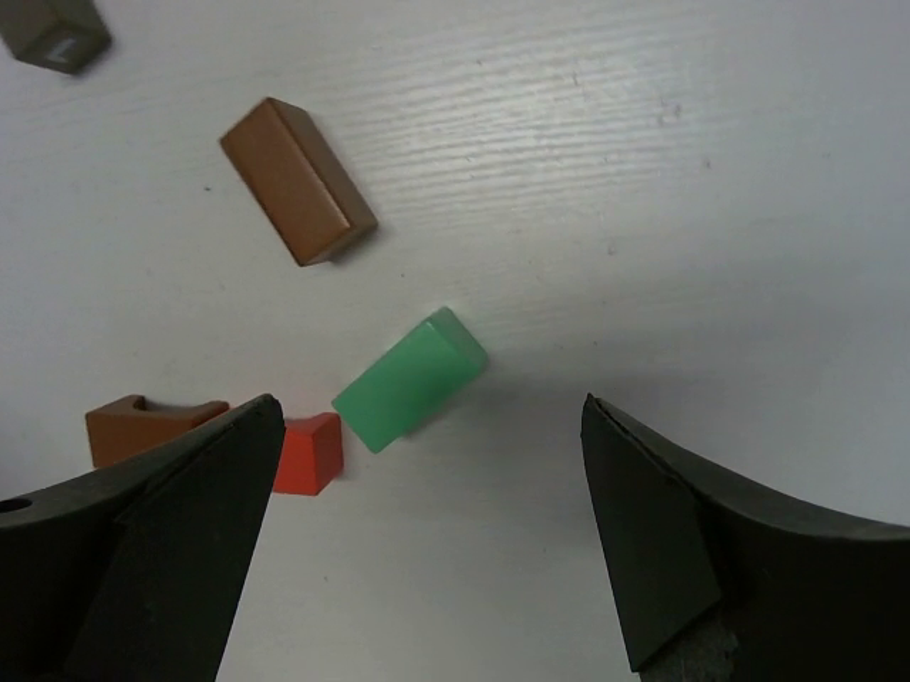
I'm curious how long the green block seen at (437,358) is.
roughly 6.3 cm
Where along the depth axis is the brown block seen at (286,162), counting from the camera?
roughly 21.4 cm
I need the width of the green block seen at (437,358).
roughly 3.0 cm
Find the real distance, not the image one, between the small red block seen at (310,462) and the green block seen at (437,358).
roughly 7.6 cm
